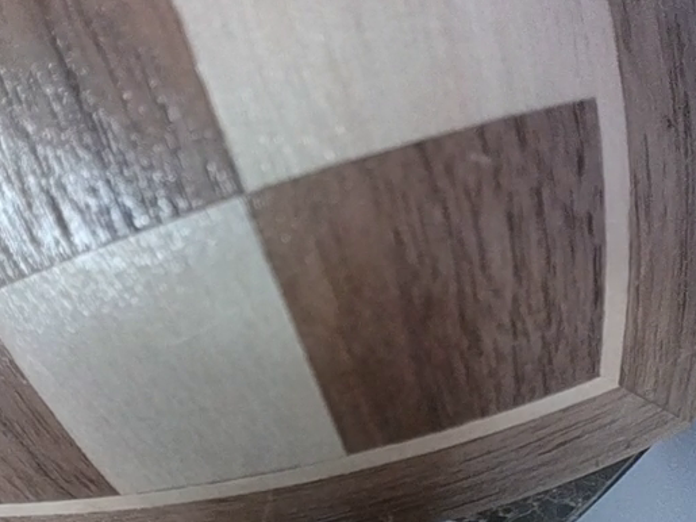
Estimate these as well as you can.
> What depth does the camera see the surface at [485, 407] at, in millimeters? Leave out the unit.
46
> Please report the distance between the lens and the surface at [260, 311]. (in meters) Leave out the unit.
0.039
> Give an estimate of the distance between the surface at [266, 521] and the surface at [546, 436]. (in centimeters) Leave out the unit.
3.7
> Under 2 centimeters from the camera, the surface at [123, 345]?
no
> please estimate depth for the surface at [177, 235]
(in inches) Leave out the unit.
1.4
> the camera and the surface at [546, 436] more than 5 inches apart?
no
